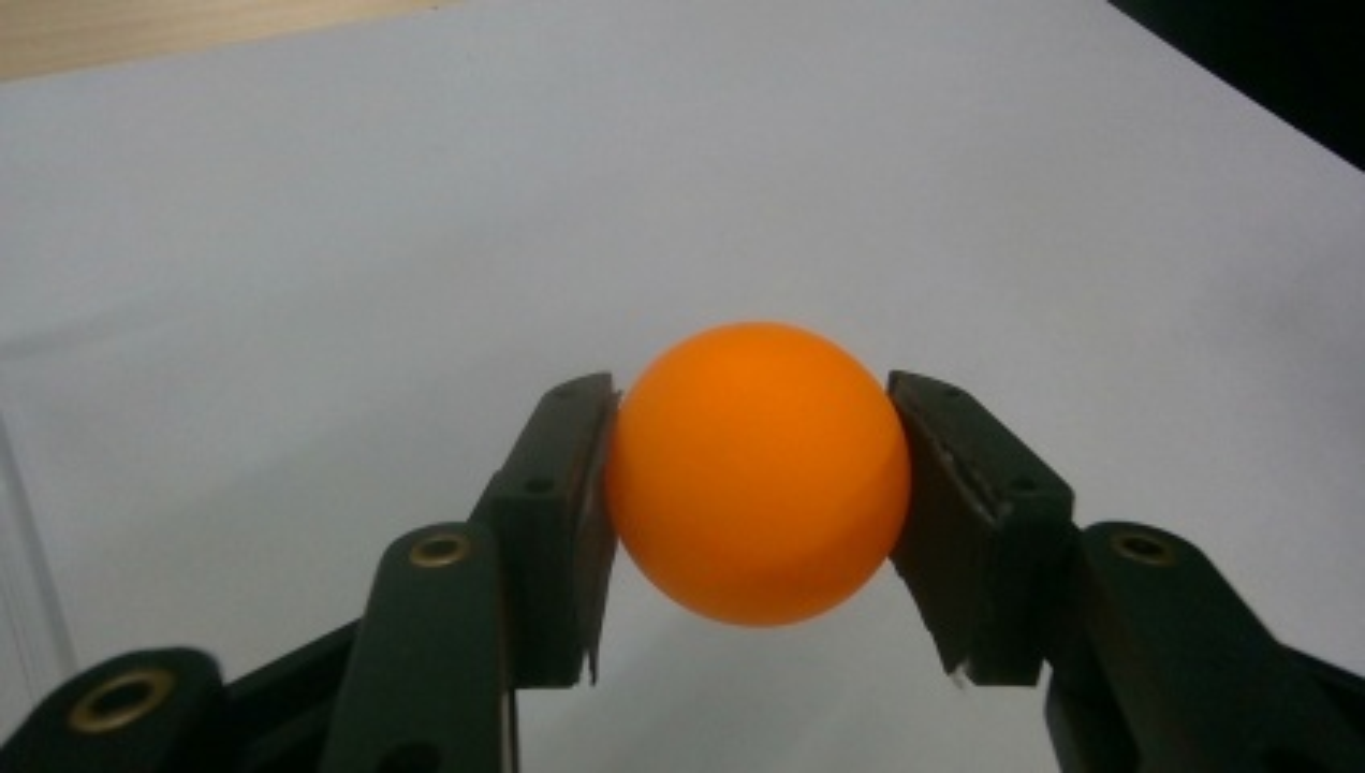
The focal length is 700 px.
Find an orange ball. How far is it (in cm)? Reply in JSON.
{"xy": [761, 455], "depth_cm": 6.9}
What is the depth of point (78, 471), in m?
0.170
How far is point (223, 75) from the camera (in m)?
0.249
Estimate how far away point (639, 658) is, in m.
0.173
